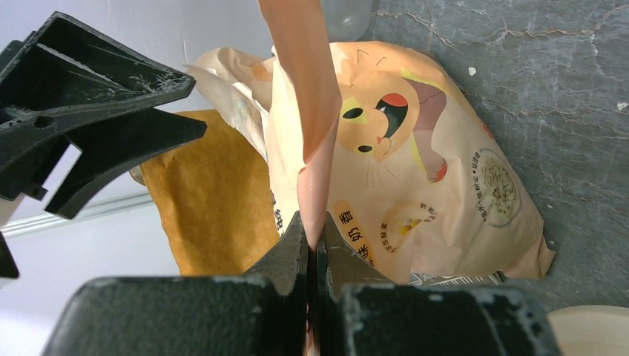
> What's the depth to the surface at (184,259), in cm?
Roughly 38.3 cm.
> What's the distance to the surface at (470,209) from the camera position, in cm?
Roughly 19.3 cm.
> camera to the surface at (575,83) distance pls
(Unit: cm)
Roughly 18.5 cm.
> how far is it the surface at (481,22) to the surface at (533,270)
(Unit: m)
Roughly 0.179 m.
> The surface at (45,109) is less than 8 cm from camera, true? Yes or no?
No.
